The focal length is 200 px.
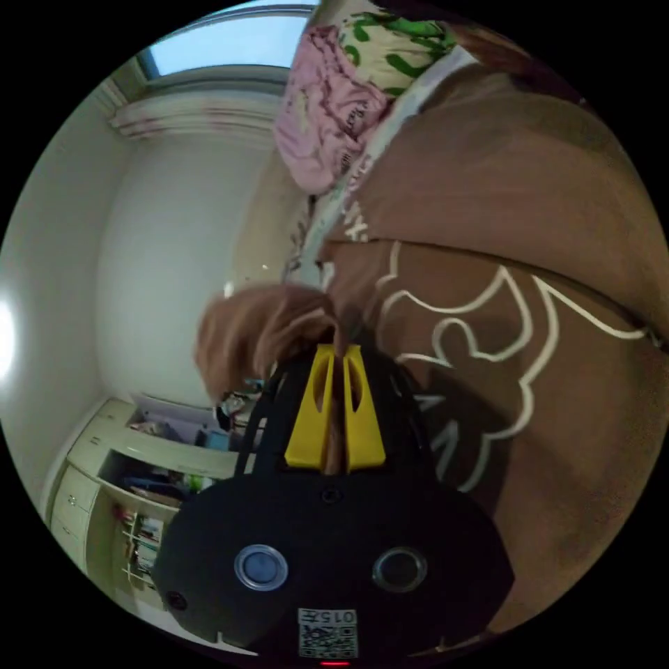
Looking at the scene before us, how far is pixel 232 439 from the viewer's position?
8.826 feet

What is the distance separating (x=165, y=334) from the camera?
214.0 centimetres

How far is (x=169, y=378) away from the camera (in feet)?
7.658

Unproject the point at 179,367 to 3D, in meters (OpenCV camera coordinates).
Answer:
(-2.376, 0.376, 2.359)

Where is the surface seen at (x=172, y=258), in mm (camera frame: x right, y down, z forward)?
(-2162, -1092, 1873)

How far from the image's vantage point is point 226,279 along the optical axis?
89.34 inches

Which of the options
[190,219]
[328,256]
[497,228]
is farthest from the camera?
[190,219]

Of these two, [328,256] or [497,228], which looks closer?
[497,228]

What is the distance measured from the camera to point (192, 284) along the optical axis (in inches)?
83.32

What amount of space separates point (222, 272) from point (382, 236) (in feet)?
8.584

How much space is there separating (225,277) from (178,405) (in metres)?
2.211

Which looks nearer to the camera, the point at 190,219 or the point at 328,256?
the point at 328,256

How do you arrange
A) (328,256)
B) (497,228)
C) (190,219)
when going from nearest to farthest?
(497,228)
(328,256)
(190,219)

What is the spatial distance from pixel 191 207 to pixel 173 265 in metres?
0.799

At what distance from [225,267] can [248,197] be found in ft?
3.310

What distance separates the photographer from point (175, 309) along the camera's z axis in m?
2.108

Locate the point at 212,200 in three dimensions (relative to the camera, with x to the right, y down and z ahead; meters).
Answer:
(-1.644, -1.858, 1.840)

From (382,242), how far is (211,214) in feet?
9.196

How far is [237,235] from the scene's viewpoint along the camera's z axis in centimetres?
214.7

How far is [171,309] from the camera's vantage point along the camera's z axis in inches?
81.82

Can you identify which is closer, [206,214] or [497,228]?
[497,228]

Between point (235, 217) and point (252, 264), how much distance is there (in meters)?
0.698

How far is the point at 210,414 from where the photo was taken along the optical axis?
105.56 inches
